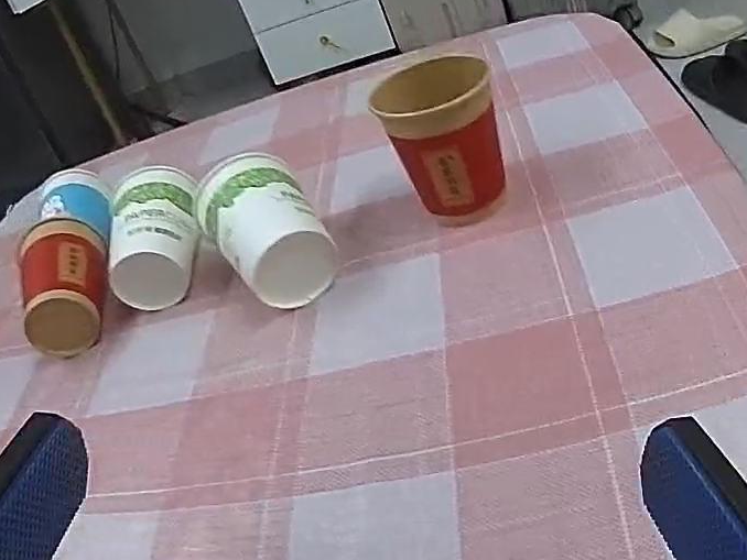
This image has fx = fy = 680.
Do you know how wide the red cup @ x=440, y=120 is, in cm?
roughly 5.8 centimetres
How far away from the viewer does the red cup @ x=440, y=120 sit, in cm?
roughly 35.5 centimetres
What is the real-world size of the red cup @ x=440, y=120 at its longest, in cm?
roughly 9.9 centimetres
